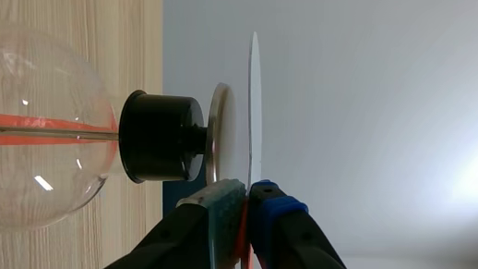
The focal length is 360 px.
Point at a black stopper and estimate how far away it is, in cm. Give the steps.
Position in the image: (161, 131)
Edges: (162, 95), (162, 179)
Size in the image = 179 − 95 = 84 px
True size ≈ 3.4 cm
Distance from the camera = focal length × true size ÷ size in the image = 360 × 3.4 ÷ 84 = 14.6 cm
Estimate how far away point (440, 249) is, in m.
2.501
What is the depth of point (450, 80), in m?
1.224
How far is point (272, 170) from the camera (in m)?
1.750
